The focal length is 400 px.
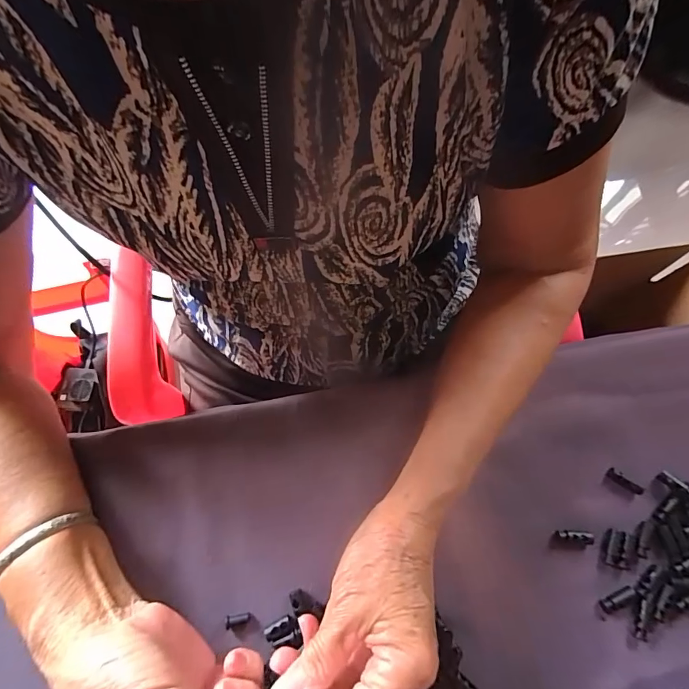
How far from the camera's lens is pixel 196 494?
0.292 meters

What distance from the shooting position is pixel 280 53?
16.9cm

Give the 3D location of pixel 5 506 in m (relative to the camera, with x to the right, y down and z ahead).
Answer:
(-0.203, 0.097, 0.238)

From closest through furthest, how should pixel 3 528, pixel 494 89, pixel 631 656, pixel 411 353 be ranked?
pixel 494 89 < pixel 3 528 < pixel 631 656 < pixel 411 353

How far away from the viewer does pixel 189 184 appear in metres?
0.218

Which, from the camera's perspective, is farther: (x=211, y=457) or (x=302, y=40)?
(x=211, y=457)

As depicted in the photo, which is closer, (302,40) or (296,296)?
(302,40)

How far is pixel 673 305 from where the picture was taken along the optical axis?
711 mm

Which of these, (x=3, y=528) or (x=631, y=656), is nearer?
(x=3, y=528)

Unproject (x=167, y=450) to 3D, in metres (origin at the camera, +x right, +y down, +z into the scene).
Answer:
(-0.134, 0.081, 0.301)

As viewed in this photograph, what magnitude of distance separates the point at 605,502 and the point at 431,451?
151mm

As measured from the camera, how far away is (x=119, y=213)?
0.245 metres

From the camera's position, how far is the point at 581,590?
0.924 feet

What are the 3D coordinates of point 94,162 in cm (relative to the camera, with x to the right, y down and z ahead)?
(-13.3, -9.7, 21.2)

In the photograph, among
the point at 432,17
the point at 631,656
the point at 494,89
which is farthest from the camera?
the point at 631,656

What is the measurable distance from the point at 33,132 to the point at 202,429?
0.684ft

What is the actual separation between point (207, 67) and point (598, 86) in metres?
0.186

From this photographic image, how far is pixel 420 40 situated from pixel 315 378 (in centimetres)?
26.0

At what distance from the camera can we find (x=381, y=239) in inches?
9.85

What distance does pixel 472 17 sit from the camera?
6.66 inches

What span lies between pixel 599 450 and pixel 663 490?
5.3 centimetres

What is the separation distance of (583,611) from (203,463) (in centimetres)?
28.8

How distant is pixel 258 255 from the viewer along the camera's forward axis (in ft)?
0.869
